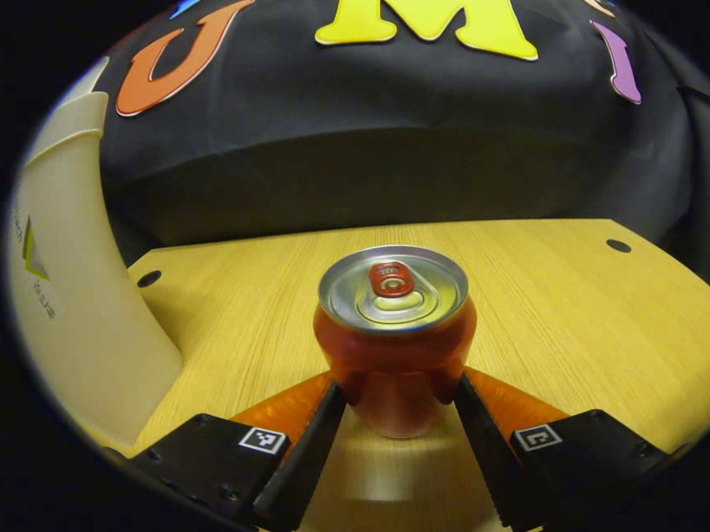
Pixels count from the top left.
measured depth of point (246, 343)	0.234 metres.
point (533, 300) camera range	0.229 metres.
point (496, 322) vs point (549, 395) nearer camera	Point (549, 395).
